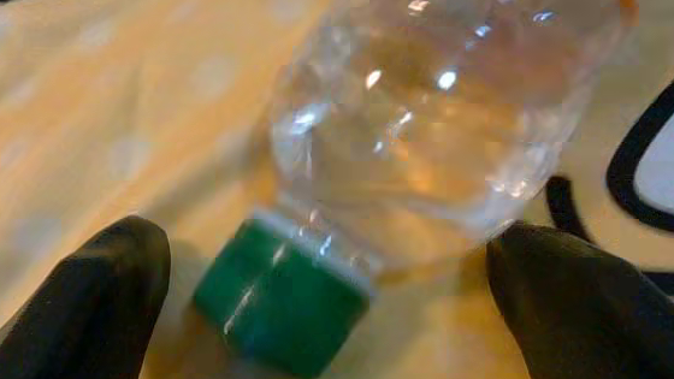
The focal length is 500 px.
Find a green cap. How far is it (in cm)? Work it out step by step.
Location: (282, 298)
Opposite edges: (216, 258), (341, 347)
Size in pixels = sqrt((341 - 216)^2 + (347 - 258)^2) = 153 px
True size: about 2.9 cm
Depth = focal length * true size / size in pixels = 500 * 2.9 / 153 = 9.5 cm
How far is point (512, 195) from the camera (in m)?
0.099
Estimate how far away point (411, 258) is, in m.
0.098
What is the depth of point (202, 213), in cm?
11.1
